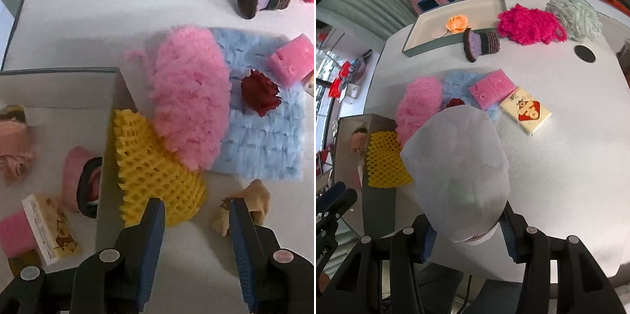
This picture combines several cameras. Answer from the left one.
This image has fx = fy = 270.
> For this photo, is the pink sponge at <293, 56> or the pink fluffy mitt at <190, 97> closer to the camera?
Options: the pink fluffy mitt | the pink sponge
the pink fluffy mitt
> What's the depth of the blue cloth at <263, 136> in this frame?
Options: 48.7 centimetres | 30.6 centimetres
30.6 centimetres
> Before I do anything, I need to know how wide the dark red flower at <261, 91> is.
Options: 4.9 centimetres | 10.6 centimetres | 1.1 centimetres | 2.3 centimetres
4.9 centimetres
